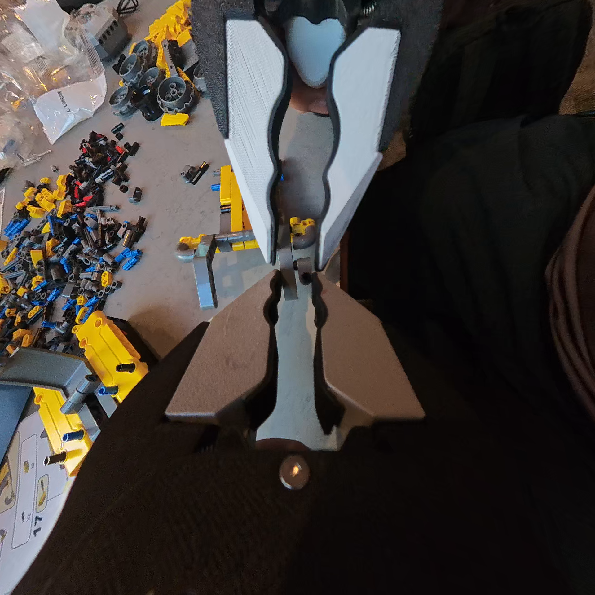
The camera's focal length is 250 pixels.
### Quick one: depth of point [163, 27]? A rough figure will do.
0.32 m

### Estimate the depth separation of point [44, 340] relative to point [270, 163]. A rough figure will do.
0.11 m

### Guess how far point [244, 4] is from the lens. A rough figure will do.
0.10 m

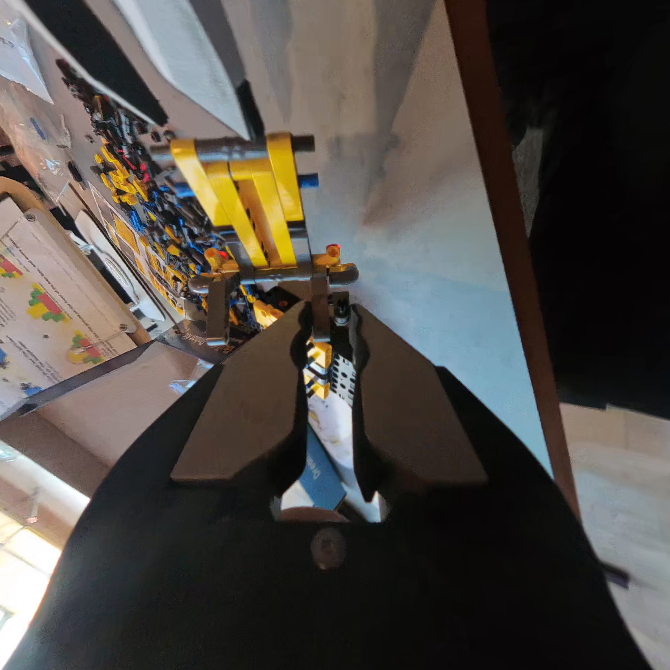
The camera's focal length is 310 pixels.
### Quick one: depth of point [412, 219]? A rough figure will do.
0.15 m

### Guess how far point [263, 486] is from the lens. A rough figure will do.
0.07 m

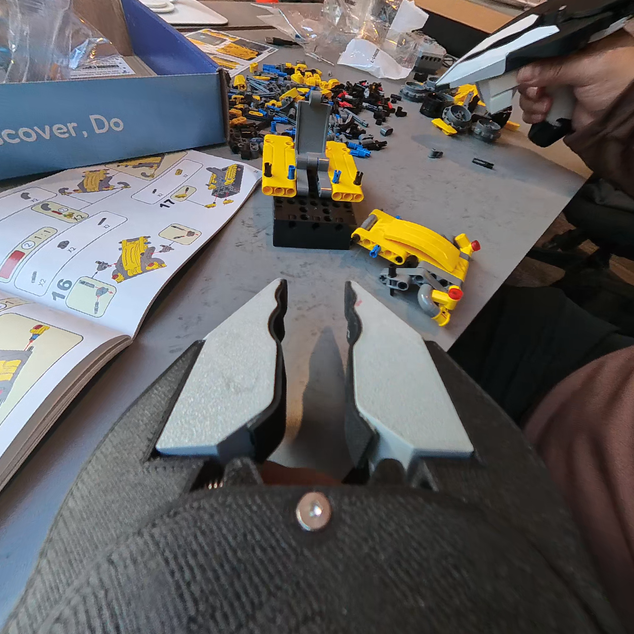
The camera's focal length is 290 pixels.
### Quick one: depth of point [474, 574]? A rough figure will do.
0.04 m

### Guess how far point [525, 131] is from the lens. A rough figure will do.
0.42 m

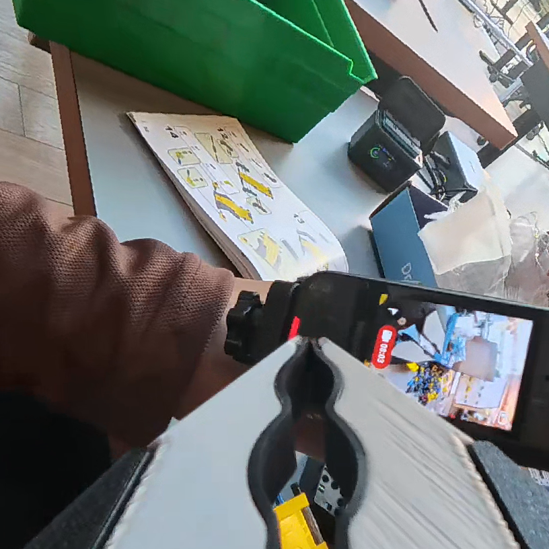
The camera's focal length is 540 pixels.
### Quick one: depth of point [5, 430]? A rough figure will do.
0.36 m

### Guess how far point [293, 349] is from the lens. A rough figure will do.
0.13 m

